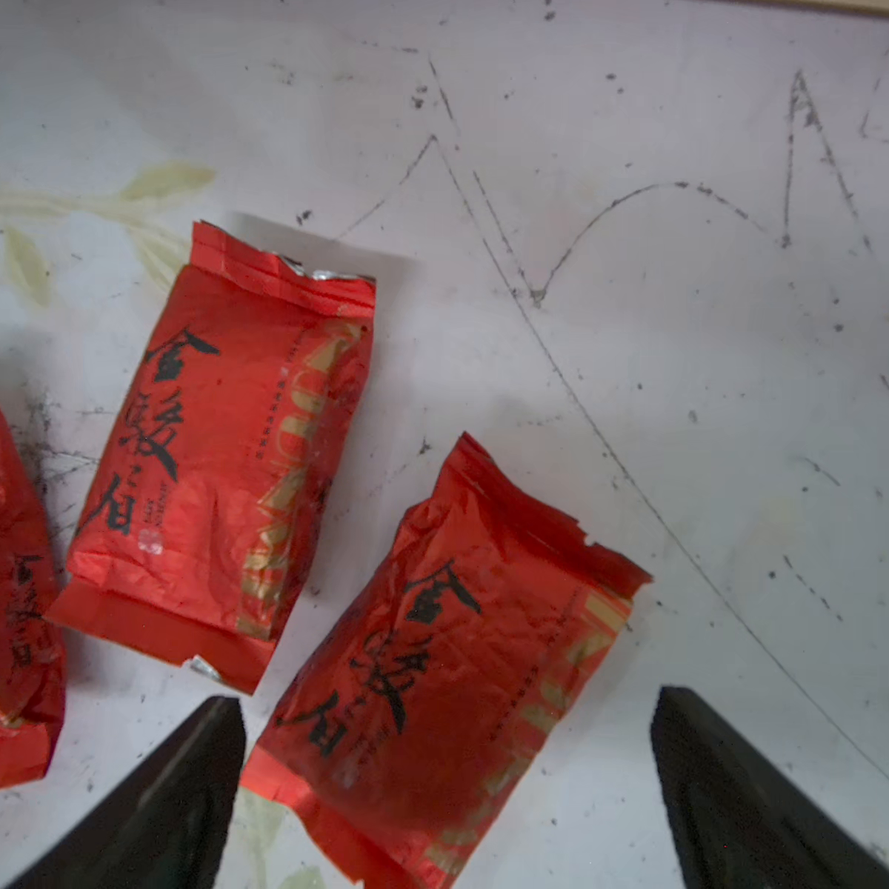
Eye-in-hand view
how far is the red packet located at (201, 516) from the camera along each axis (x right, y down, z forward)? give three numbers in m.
-0.055, 0.017, 0.113
